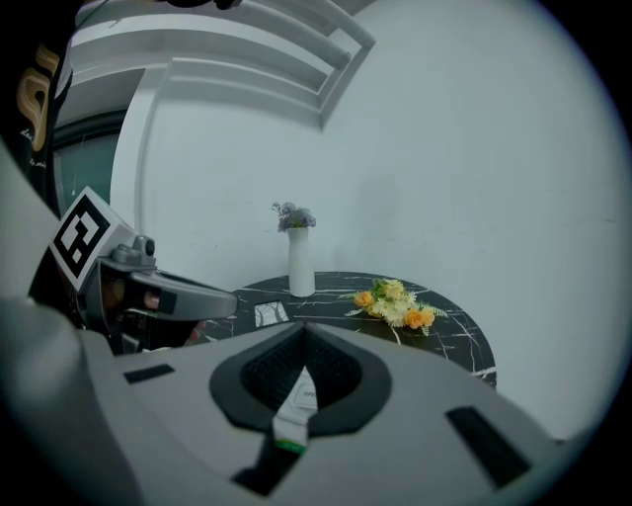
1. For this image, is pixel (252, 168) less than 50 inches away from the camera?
yes
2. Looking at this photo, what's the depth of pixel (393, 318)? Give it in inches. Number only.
11.6
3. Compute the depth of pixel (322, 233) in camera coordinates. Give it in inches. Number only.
34.7
